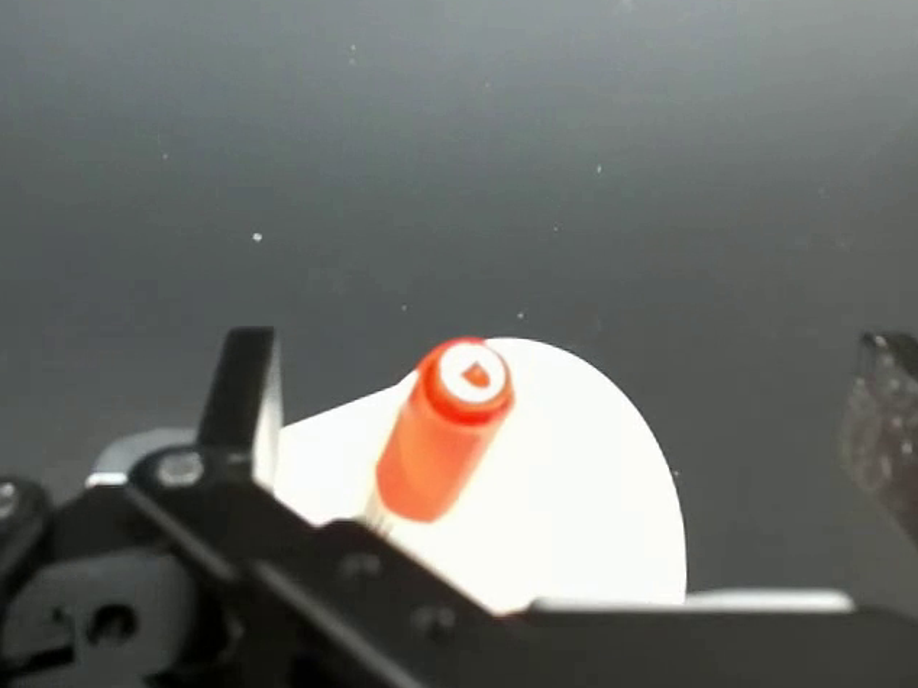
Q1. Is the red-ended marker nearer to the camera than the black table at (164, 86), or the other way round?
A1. red-ended marker

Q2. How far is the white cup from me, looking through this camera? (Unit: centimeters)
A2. 22.8

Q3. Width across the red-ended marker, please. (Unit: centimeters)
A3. 1.7

